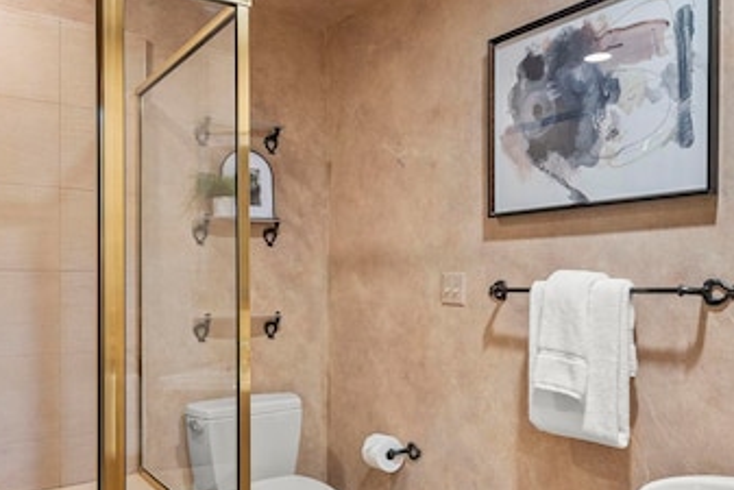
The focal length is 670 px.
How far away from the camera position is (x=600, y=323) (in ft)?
5.89

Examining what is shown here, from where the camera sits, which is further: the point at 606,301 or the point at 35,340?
the point at 35,340

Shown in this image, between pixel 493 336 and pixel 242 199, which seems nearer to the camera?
pixel 242 199

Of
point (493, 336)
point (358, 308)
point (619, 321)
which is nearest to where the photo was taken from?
point (619, 321)

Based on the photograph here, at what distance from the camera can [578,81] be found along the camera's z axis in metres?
1.99

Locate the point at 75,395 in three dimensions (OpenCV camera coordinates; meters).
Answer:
(-1.05, 0.55, 2.36)

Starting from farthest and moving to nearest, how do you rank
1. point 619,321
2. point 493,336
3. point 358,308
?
point 358,308 → point 493,336 → point 619,321

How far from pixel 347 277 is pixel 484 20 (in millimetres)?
1199

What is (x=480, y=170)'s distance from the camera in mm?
2328

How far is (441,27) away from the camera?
2511mm

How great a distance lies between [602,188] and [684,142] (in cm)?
25

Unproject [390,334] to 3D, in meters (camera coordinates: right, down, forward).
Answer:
(0.10, 0.37, 2.68)

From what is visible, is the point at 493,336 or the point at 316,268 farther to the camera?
the point at 316,268

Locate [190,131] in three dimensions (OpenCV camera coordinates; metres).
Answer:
(-0.51, -0.32, 1.92)

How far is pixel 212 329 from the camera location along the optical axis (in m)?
1.90

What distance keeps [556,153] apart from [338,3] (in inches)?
51.4

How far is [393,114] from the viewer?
272cm

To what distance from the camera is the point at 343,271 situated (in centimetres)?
298

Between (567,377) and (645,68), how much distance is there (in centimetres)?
86

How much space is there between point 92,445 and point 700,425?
1.97 m

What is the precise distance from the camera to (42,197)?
2.34 m

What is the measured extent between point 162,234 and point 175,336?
29cm

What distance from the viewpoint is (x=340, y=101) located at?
303cm
